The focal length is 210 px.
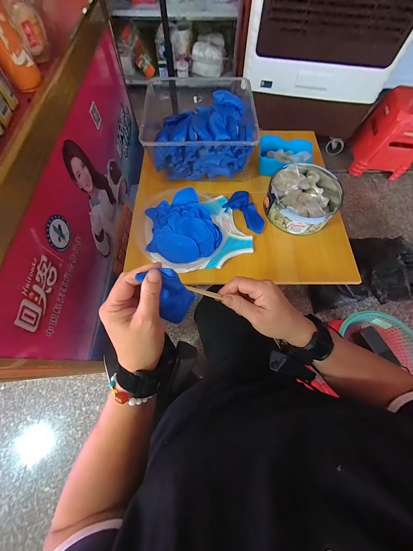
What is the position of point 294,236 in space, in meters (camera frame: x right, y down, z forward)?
(0.243, -0.107, 0.584)

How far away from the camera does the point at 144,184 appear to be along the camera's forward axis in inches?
25.16

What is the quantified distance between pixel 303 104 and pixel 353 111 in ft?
0.875

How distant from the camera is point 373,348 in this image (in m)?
0.629

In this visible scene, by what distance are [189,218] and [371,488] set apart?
1.755 ft

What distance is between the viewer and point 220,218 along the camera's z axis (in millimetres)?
579

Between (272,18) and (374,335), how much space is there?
1239 millimetres

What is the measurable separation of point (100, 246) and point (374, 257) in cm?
101.9

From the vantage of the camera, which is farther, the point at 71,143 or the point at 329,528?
the point at 71,143

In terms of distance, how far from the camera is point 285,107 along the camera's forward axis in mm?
1101

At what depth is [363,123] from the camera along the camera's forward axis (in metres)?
1.148

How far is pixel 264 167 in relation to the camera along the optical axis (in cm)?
62.2

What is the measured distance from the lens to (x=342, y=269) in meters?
0.545

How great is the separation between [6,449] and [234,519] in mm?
1029

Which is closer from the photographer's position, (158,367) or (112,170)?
(158,367)

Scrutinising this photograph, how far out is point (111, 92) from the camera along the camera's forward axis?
77.6 centimetres

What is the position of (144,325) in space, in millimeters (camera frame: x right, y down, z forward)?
(-68, 54, 229)

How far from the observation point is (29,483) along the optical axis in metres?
0.712

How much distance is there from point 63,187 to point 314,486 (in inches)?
27.84

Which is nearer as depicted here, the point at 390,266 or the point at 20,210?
the point at 20,210

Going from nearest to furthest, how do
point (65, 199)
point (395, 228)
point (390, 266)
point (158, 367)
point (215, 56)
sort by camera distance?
1. point (158, 367)
2. point (65, 199)
3. point (390, 266)
4. point (395, 228)
5. point (215, 56)

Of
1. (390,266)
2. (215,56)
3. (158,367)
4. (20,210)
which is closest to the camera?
(158,367)

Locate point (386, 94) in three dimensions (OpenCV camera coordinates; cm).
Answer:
(87.8, -88.2, 102.6)
